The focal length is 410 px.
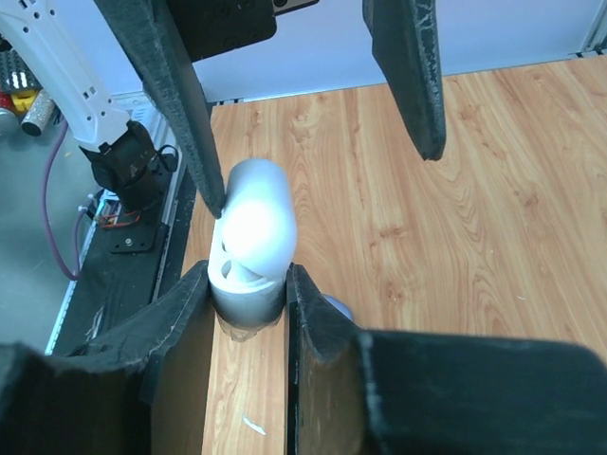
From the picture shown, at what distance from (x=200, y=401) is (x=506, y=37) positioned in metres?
0.847

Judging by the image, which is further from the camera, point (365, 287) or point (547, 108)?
point (547, 108)

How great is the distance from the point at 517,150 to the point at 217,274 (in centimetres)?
60.5

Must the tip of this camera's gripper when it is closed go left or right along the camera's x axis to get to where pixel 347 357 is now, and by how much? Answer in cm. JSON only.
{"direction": "right", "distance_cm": 2.6}

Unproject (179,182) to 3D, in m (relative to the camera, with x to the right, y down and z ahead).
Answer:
(-0.206, -0.075, 0.656)

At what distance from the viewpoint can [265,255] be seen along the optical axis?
0.368 ft

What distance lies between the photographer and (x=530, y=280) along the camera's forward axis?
0.491 m

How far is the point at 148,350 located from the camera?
0.231ft

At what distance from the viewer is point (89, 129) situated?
0.470 m

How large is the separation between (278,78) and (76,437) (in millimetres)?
821

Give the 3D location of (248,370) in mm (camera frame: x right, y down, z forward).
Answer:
(-63, 161, 457)

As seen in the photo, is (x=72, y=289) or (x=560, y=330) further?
(x=72, y=289)

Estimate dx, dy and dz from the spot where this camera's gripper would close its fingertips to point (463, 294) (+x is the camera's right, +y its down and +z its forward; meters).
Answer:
(0.203, 0.060, 0.340)

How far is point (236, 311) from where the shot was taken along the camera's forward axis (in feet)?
0.387

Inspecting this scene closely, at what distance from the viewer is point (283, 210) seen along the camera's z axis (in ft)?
0.395

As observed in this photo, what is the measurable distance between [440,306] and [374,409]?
0.481 metres

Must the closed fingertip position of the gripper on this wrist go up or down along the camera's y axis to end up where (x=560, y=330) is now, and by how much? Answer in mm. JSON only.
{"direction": "down", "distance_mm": 91}

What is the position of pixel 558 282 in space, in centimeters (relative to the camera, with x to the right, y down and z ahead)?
(28.3, 6.2, 48.6)

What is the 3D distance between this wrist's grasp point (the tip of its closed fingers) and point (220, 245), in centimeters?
2.9

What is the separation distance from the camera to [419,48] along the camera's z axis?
0.121 meters

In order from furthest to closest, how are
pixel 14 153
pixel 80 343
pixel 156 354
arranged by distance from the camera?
pixel 14 153 > pixel 80 343 > pixel 156 354

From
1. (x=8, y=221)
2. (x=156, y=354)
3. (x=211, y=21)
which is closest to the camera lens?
(x=156, y=354)

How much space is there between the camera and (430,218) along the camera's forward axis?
0.556m

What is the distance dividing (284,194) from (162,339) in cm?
6.5

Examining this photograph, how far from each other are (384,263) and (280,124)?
12.70 inches

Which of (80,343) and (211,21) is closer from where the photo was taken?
(211,21)

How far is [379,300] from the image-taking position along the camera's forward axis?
1.619ft
